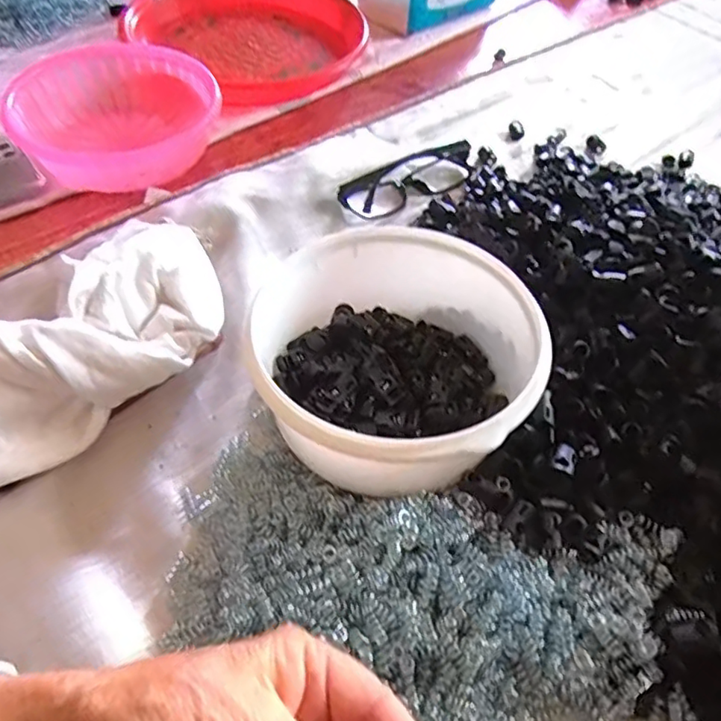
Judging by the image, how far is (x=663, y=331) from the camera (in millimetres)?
322

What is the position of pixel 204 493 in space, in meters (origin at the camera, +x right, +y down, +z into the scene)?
(-0.090, 0.077, 0.336)

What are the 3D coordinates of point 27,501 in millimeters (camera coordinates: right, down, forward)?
(-190, 81, 333)

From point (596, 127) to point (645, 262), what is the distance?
309mm

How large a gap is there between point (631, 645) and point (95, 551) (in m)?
0.28

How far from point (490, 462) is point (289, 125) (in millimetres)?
422

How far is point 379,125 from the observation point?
22.82 inches

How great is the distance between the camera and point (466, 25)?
72.8cm

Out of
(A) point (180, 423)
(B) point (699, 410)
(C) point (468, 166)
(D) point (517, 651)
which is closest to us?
(D) point (517, 651)

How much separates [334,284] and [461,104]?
33.8cm

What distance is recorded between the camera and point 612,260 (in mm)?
366

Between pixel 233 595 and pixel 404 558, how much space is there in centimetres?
8.8

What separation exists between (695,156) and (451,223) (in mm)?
293

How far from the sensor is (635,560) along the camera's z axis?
0.30 meters

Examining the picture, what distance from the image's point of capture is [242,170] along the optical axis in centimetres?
51.9

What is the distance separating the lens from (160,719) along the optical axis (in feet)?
0.62

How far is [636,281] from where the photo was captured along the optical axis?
1.141 ft

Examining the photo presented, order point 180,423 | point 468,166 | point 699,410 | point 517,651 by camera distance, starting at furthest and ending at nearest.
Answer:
point 468,166
point 180,423
point 699,410
point 517,651

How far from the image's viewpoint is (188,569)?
30.8 centimetres

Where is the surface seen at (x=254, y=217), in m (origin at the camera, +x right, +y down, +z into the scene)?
(-0.084, -0.114, 0.463)

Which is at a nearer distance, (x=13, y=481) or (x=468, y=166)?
(x=13, y=481)

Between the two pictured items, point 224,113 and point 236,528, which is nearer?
point 236,528

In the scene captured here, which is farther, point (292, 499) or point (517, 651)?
point (292, 499)
